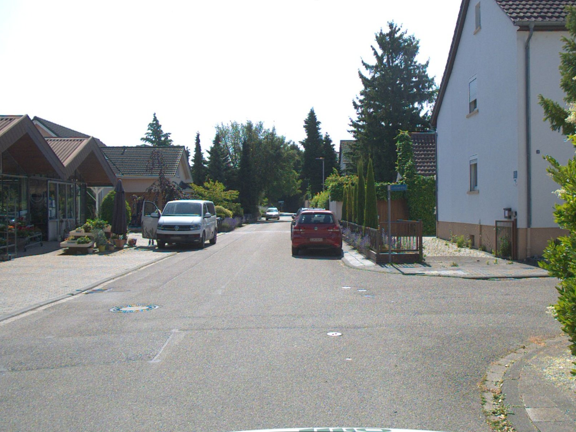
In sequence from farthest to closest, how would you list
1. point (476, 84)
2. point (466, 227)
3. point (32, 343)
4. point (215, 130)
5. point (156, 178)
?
point (215, 130) → point (156, 178) → point (466, 227) → point (476, 84) → point (32, 343)

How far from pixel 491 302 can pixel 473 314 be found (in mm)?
1327

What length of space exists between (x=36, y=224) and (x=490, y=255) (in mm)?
19491

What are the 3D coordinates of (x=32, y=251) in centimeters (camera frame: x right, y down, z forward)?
(-975, 129, 2272)

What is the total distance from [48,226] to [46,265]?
859cm

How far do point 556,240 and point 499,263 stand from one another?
1090cm

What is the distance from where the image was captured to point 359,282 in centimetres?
1224

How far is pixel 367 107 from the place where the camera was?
59.5 meters

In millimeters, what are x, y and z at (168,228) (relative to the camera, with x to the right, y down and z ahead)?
(-4788, 481, 23545)

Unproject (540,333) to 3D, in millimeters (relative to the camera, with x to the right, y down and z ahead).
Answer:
(3130, 1393, 7097)

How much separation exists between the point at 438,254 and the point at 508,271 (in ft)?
14.1

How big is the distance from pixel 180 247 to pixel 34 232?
571 centimetres

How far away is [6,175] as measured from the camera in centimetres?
2236

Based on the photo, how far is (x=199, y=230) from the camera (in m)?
23.7

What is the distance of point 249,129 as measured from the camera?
67604mm

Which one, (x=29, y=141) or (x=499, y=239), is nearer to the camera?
(x=499, y=239)

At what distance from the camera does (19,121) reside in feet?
68.0

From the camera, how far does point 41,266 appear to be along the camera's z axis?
57.3 feet

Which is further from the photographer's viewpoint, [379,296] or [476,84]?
[476,84]

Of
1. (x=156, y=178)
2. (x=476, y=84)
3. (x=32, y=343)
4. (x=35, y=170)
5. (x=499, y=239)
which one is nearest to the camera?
(x=32, y=343)

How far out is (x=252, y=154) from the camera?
68847 mm

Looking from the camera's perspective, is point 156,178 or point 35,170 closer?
point 35,170

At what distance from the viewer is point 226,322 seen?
823cm
